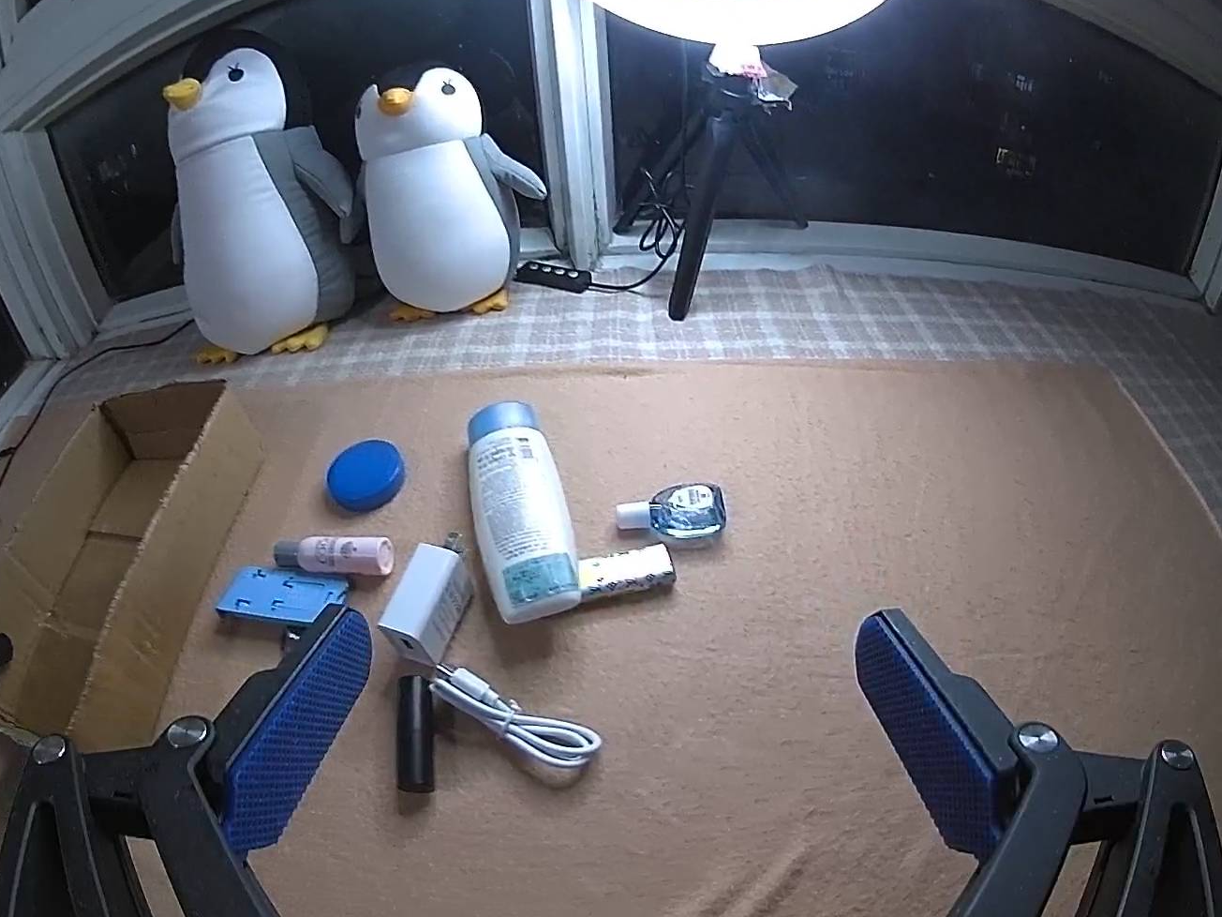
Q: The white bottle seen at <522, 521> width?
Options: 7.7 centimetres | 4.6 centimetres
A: 4.6 centimetres
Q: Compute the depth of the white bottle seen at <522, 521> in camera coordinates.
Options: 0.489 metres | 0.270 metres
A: 0.270 metres
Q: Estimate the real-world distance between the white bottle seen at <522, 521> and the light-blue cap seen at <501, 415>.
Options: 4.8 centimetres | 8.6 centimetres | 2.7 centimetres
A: 8.6 centimetres
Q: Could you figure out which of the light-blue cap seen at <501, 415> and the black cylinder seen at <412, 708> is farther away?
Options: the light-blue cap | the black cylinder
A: the light-blue cap
